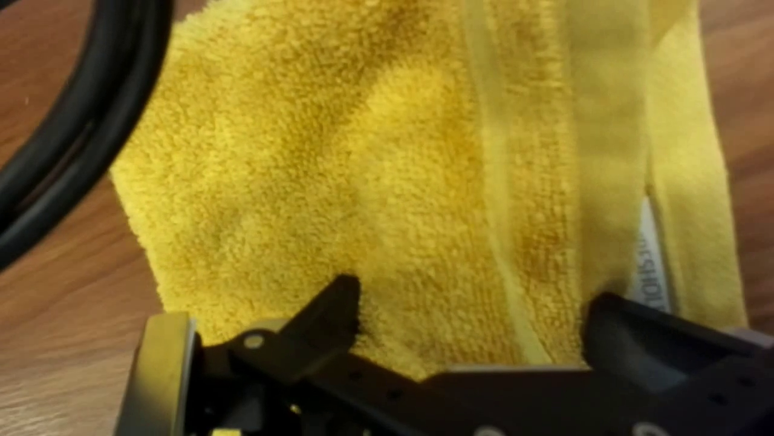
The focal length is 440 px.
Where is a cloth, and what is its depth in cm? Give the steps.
Position in the image: (290, 152)
Opposite edges: (116, 189), (728, 189)
Size in pixels = 728 - 116 = 612 px
Actual size ≈ 19.7 cm
Depth = focal length · actual size / size in pixels = 440 · 19.7 / 612 = 14.2 cm
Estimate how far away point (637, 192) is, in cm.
12.7
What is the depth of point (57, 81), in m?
0.172
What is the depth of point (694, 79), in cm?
12.2
